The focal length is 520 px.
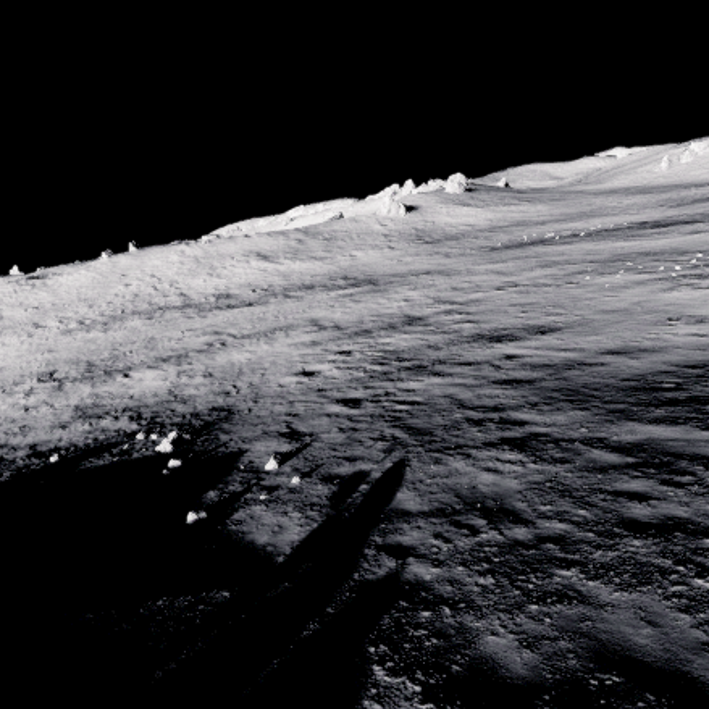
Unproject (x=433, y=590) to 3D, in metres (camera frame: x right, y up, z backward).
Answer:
(1.07, -3.18, -6.62)

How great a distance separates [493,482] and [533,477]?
30.0 inches

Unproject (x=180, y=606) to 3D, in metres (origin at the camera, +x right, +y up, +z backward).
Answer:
(-2.38, -3.45, -6.79)

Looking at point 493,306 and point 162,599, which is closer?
point 162,599

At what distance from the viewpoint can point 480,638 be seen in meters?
5.60

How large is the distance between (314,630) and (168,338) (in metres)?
33.9

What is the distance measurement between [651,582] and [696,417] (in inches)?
244

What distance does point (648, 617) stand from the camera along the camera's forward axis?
18.2 feet

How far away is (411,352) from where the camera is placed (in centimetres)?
2197

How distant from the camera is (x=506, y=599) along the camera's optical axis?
6207 millimetres

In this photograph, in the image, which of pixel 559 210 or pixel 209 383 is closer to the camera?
pixel 209 383

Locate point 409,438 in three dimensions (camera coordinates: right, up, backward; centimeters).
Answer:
(136, -209, -1247)

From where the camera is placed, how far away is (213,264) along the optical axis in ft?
207

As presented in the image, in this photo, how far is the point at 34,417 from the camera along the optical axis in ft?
80.5

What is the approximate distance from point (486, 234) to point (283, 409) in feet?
163

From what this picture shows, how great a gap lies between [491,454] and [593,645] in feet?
18.4

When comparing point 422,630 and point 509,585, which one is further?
point 509,585

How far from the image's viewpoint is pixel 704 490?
26.8ft

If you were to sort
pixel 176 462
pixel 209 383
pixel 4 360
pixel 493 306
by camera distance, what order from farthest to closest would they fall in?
1. pixel 4 360
2. pixel 493 306
3. pixel 209 383
4. pixel 176 462

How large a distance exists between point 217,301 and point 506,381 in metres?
36.4

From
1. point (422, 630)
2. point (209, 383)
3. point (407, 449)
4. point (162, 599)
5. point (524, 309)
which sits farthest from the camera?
point (524, 309)

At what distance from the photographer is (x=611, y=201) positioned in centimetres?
7174

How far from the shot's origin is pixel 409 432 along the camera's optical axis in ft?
42.5
